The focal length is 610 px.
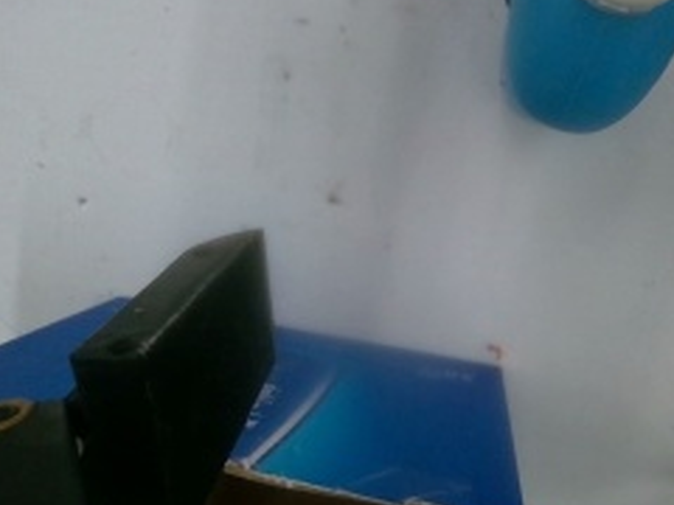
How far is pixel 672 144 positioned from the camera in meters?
0.327

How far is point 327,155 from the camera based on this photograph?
367 millimetres

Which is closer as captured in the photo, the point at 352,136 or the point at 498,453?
the point at 498,453

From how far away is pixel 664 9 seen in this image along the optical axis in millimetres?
149

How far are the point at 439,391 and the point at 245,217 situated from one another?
157 mm

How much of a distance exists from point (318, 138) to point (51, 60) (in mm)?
164

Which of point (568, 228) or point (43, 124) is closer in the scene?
point (568, 228)

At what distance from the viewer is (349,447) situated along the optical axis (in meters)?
0.258

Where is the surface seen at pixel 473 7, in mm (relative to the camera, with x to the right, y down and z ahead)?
(77, -139, 335)

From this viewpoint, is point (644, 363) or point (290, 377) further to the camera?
point (644, 363)

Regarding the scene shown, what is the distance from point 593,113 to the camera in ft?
0.588

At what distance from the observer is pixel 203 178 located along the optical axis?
38.5 cm

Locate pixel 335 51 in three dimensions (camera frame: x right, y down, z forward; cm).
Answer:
(0.0, -11.6, 35.5)

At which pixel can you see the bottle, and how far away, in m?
[588, 49], 0.161 m

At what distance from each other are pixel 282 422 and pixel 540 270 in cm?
17.9

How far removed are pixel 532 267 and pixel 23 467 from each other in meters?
0.328

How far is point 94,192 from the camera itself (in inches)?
15.75

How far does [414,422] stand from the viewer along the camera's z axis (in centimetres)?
28.7
